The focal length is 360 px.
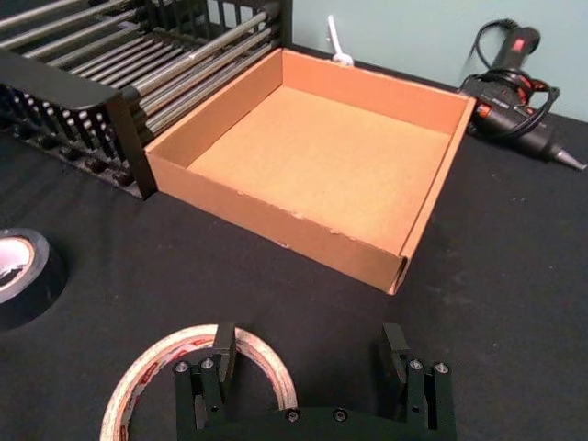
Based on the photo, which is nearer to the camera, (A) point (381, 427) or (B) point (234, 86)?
(A) point (381, 427)

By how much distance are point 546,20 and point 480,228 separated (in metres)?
0.227

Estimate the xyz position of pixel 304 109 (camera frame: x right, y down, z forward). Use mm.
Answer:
(8, -117, 365)

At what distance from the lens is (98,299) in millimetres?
223

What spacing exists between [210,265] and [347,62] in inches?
11.88

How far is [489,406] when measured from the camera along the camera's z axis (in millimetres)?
184

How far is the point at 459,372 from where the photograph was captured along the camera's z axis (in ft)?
0.639

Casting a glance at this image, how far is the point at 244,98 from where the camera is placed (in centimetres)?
34.3

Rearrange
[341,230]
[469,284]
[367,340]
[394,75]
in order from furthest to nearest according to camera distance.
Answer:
[394,75] → [341,230] → [469,284] → [367,340]

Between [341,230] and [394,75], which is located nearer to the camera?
[341,230]

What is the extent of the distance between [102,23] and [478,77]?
1.317 feet

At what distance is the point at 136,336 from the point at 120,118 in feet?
0.447

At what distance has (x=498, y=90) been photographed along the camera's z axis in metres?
0.318

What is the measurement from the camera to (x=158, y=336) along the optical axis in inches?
8.15

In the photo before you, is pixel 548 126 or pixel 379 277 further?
pixel 548 126

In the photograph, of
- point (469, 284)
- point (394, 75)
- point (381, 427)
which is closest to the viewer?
point (381, 427)

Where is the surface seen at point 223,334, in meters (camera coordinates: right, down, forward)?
(-0.034, 0.051, 0.170)

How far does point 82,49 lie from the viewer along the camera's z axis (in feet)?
1.287

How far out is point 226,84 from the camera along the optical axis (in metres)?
0.326

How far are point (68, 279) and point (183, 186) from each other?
0.097 metres

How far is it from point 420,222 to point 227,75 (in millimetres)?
219

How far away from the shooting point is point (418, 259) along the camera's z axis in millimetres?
245

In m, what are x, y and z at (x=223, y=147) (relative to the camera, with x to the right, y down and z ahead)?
(-0.065, -0.070, 0.323)
